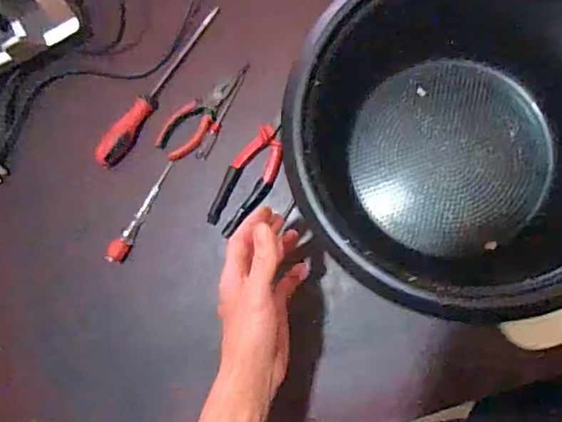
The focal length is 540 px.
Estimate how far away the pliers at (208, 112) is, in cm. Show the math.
Edges: (247, 64), (172, 161)
Actual span parallel to the image plane ~ 16.2 cm
Span in the image = sqrt((247 - 172)**2 + (161 - 64)**2) = 123 px
Depth = focal length * actual span / span in the image = 540 * 16.2 / 123 = 71.1 cm
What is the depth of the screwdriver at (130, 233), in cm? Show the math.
Edges: (173, 162), (107, 261)
Actual span parallel to the image plane ~ 15.7 cm
Span in the image = sqrt((173 - 107)**2 + (261 - 162)**2) = 119 px
Depth = focal length * actual span / span in the image = 540 * 15.7 / 119 = 71.2 cm
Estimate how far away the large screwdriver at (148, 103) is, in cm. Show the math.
Edges: (219, 12), (95, 157)
Actual span parallel to the image plane ~ 25.0 cm
Span in the image = sqrt((219 - 95)**2 + (157 - 12)**2) = 191 px
Depth = focal length * actual span / span in the image = 540 * 25.0 / 191 = 70.7 cm
